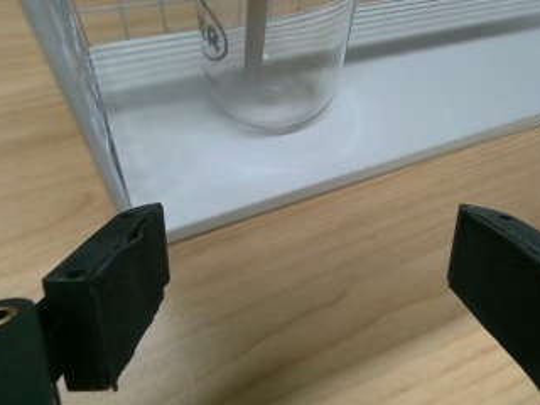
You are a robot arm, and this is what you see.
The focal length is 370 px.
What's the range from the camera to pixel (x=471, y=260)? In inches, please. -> 3.5
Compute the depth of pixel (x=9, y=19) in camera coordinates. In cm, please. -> 27.0
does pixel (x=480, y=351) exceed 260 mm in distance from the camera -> No
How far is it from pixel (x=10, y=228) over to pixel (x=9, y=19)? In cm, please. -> 19.4
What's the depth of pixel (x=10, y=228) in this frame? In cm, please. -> 16.8
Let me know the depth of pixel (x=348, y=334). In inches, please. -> 5.9
